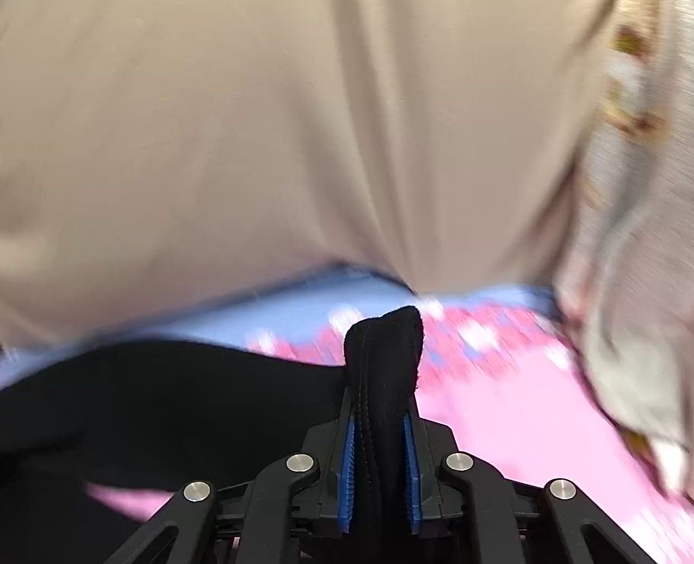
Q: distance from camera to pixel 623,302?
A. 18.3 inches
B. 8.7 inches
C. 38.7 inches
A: B
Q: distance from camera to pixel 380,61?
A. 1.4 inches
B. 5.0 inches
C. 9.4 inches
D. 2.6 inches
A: C
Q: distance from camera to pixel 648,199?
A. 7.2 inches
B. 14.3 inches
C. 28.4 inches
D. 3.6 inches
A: A
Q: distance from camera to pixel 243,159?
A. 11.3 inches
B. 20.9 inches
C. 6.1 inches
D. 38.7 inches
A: A
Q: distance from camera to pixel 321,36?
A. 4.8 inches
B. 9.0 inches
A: B
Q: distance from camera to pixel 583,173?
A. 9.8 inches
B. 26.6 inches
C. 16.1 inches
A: A
